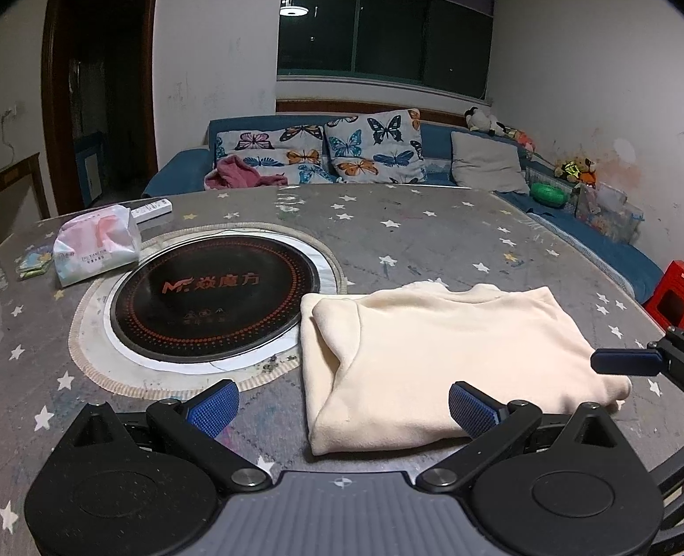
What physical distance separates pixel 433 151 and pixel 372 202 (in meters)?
1.74

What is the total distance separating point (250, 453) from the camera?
0.18 metres

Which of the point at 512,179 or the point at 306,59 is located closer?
the point at 512,179

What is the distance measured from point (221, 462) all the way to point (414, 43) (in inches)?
126.67

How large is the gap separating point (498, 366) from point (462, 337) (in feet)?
0.14

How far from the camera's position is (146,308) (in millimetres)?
301

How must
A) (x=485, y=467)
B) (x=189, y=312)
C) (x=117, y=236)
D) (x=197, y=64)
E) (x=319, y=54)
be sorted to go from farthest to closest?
1. (x=319, y=54)
2. (x=197, y=64)
3. (x=117, y=236)
4. (x=189, y=312)
5. (x=485, y=467)

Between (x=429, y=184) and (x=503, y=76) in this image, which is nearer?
(x=429, y=184)

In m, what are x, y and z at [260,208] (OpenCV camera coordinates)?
(-0.136, -0.118, 0.531)

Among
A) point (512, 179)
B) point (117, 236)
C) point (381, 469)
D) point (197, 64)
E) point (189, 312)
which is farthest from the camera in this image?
point (512, 179)

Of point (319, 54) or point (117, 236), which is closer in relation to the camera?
point (117, 236)

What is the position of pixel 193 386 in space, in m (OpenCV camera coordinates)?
(-0.114, 0.081, 0.223)

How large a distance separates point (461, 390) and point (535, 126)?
9.632 feet

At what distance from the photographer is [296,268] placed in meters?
0.38

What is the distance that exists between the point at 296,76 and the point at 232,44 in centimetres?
66.8

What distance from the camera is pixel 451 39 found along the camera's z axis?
2357 mm

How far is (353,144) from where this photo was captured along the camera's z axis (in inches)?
72.07

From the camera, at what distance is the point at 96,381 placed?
0.21 m

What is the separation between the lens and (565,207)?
183.0 cm

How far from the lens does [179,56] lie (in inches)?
57.77

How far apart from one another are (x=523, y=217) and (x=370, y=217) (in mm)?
354

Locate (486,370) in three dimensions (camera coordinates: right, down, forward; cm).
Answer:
(10.8, 6.7, 22.1)

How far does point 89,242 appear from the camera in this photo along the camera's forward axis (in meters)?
0.32
